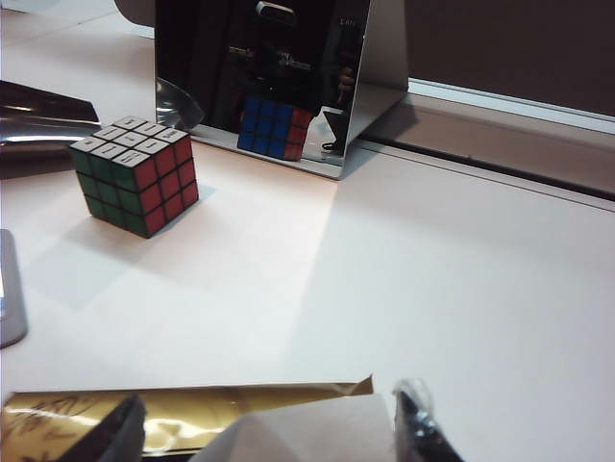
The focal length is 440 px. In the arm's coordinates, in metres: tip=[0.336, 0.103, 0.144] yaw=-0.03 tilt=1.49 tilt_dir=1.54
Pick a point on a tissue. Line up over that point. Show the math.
Tissue: pixel (307, 431)
Spot straight below the gripper: (273, 426)
Error right in the picture ≈ 0.008 m
Error up in the picture ≈ 0.000 m
Picture right, in the arm's axes = (cos(yaw), sin(yaw)) = (cos(-0.03), sin(-0.03)) = (1.000, -0.030)
Picture up, in the arm's axes = (-sin(yaw), cos(yaw)) = (0.030, 1.000)
Move = error right × picture right + error up × picture up = 0.008 × (1.000, -0.030) + 0.000 × (0.030, 1.000) = (0.008, 0.000) m
New position = tip + move = (0.336, 0.103) + (0.008, 0.000) = (0.344, 0.103) m
Length of the move = √(0.008² + 0.000²) = 0.008 m
Lined up before the move (within 0.02 m)? 0.008 < 0.02, so yes
